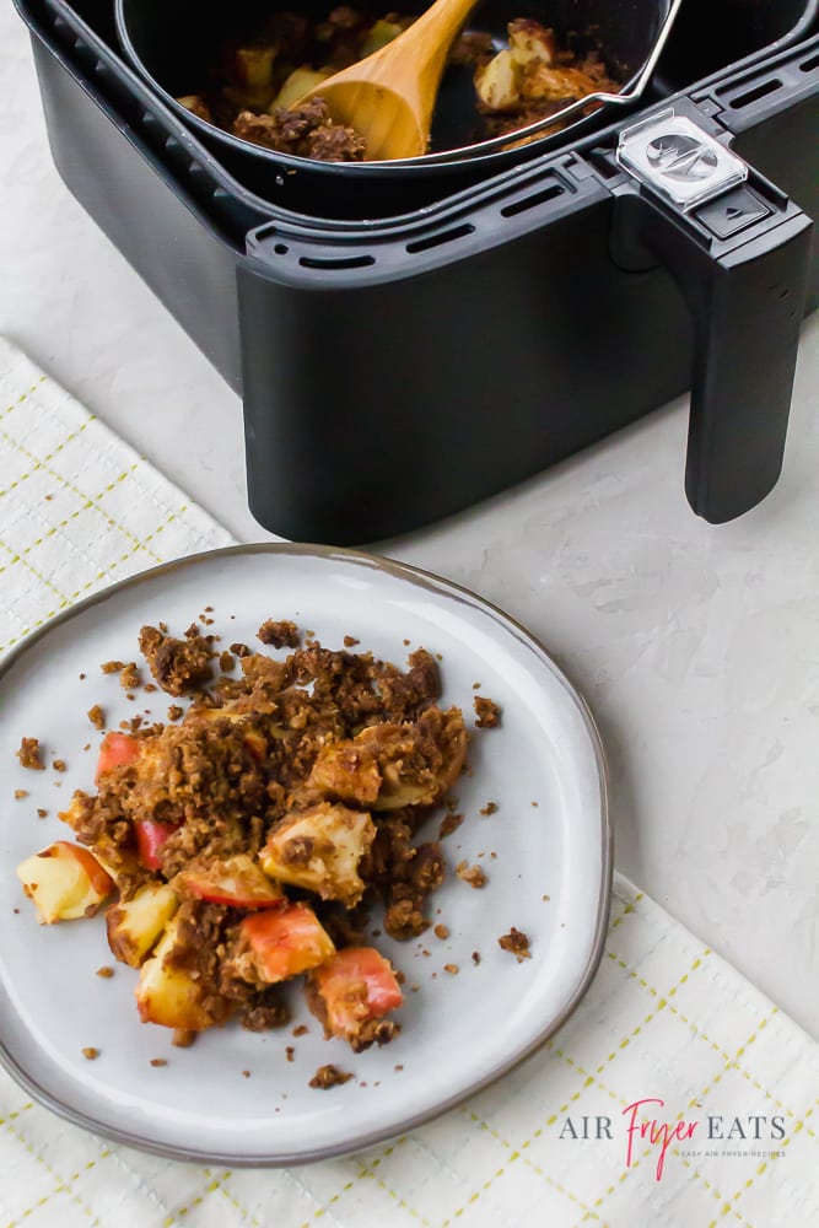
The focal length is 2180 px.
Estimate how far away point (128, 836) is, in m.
0.705
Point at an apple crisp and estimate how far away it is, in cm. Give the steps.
Location: (260, 833)
Opposite edges: (139, 1010), (419, 648)
Span in the image = sqrt((419 - 139)^2 + (1010 - 648)^2) = 458 px
Real span: about 14.8 cm
Depth = focal length * real span / span in the image = 2180 * 14.8 / 458 = 70.4 cm
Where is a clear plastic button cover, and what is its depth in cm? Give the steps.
Location: (679, 160)
Opposite edges: (620, 136), (742, 182)
Span in the image = sqrt((742 - 620)^2 + (182 - 136)^2) = 130 px
Real span: about 4.3 cm
Depth = focal length * real span / span in the image = 2180 * 4.3 / 130 = 72.1 cm
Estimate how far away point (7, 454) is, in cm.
84.7
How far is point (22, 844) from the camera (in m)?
0.731
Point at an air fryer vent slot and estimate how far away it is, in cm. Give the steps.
Location: (335, 262)
Opposite edges: (298, 262), (375, 262)
Span in the image = 375 - 298 = 77 px
Real span: about 2.5 cm
Depth = focal length * real span / span in the image = 2180 * 2.5 / 77 = 70.8 cm
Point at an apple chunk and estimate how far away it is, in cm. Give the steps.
Location: (321, 851)
Opposite edges: (259, 854), (368, 847)
Span in the image = sqrt((368 - 259)^2 + (854 - 847)^2) = 109 px
Real span: about 3.5 cm
Depth = focal length * real span / span in the image = 2180 * 3.5 / 109 = 70.0 cm
